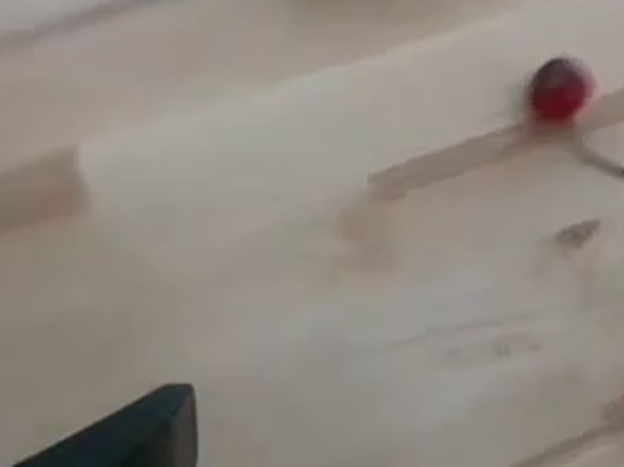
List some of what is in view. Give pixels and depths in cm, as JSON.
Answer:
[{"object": "small dark cherry", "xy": [559, 91], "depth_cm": 28.8}]

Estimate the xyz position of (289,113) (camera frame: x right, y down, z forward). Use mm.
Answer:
(-8, -44, 297)

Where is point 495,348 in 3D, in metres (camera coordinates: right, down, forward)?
(0.066, 0.041, 0.280)

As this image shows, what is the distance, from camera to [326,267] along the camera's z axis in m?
0.28

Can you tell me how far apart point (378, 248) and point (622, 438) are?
0.367ft

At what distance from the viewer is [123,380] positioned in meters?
0.27

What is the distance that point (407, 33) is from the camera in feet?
1.01

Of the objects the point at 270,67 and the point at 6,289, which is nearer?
the point at 6,289

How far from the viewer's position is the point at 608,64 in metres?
0.31

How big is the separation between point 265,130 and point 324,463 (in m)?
0.12

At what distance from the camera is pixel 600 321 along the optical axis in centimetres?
28.6

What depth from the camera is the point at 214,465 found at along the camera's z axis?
263 millimetres

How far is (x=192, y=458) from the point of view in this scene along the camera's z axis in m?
0.10

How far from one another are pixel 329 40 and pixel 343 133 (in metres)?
0.04

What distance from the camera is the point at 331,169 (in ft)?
0.96

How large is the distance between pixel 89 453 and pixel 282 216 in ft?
0.68

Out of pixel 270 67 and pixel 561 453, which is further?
pixel 270 67
